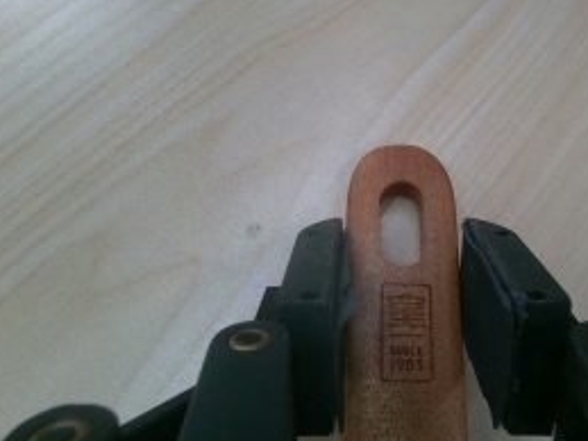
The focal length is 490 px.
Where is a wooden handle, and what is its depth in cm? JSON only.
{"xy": [405, 333], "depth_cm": 8.5}
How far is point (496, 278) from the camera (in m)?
0.078
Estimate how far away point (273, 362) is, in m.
0.064
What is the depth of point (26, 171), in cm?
11.8
